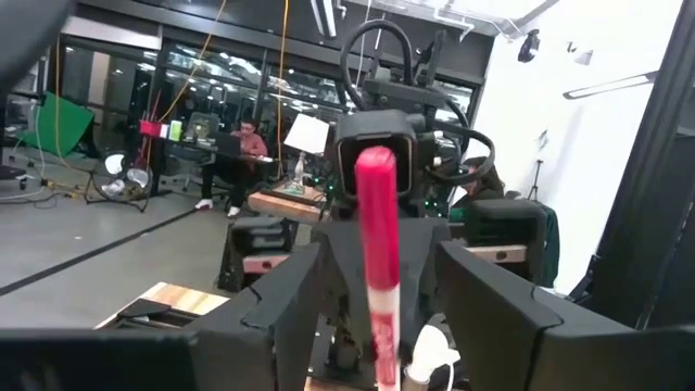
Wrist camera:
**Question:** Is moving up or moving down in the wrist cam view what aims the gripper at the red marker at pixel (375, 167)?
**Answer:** up

